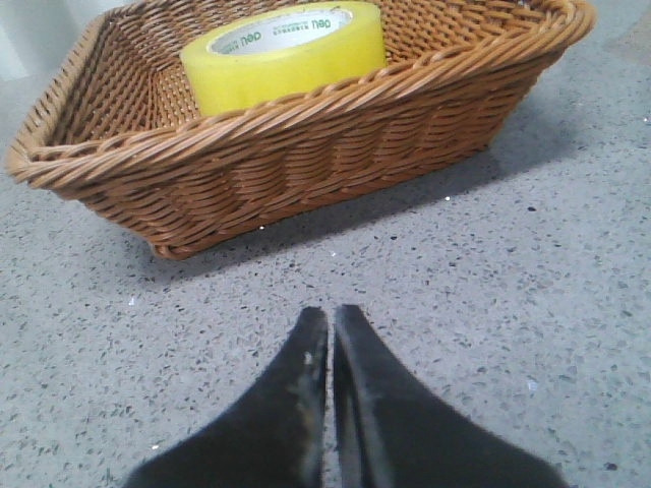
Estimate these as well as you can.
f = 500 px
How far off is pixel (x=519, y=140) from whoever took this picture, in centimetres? 26cm
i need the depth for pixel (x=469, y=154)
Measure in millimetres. 248mm
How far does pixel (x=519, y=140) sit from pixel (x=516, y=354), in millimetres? 137mm
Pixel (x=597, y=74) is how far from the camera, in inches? 12in
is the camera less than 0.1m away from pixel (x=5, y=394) no
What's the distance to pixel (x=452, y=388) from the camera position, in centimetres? 15cm
